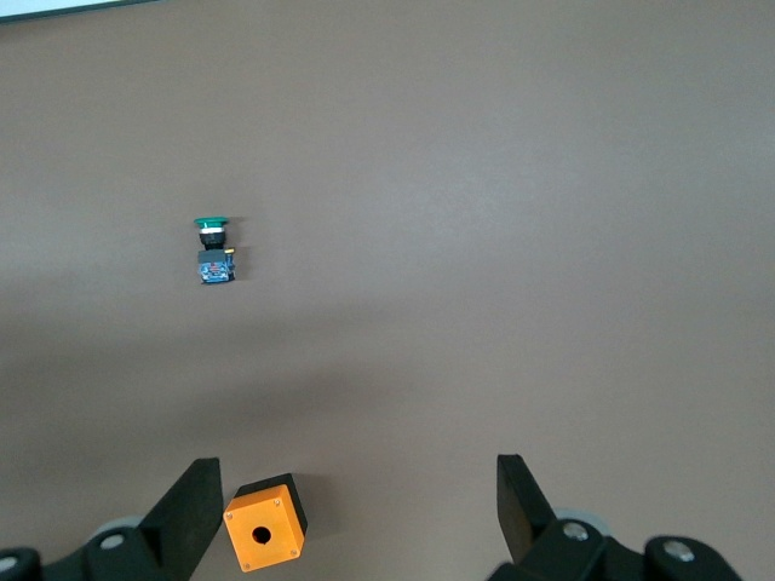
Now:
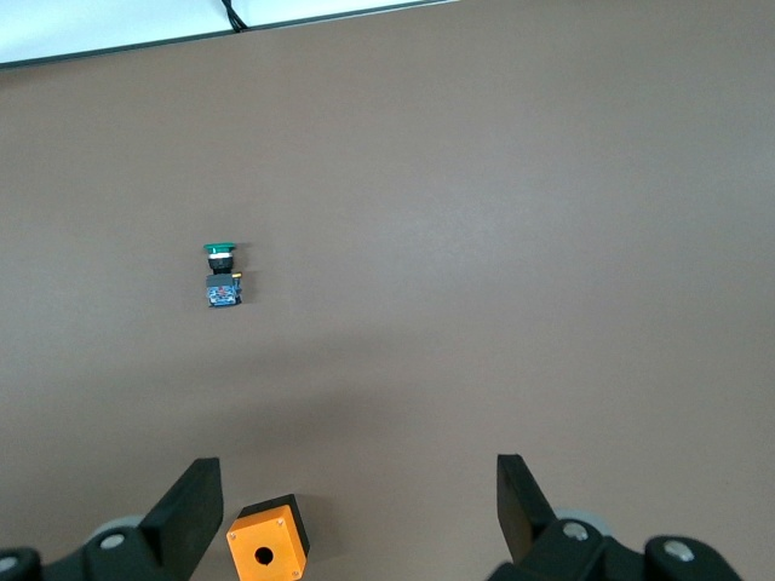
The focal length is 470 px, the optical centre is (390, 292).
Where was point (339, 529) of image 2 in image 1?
[337, 507]
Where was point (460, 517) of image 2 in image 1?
[459, 495]
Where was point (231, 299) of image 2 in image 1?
[224, 276]
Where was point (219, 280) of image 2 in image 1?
[211, 256]
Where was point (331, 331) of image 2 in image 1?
[328, 308]
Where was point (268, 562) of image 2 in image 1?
[265, 541]
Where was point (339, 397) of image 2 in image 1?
[337, 376]
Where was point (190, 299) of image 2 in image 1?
[182, 276]
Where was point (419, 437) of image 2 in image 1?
[418, 416]
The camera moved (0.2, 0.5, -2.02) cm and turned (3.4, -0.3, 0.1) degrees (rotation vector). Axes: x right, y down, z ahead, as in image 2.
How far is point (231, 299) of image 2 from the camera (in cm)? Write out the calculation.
Match in image 1: (224, 276)
Lens distortion: small
Without the rotation = (224, 276) rotated by (-3.4, 0.3, -0.1) degrees = (227, 304)
Shift in y = 304 − 299 = 5 px, too small to triangulate
Depth ≈ 57.9 cm
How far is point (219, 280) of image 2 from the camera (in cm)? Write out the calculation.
Match in image 1: (211, 256)
Lens distortion: small
Without the rotation = (211, 256) rotated by (-3.4, 0.3, -0.1) degrees = (214, 284)
Shift in x = 214 − 219 = -5 px, too small to triangulate
Depth ≈ 57.5 cm
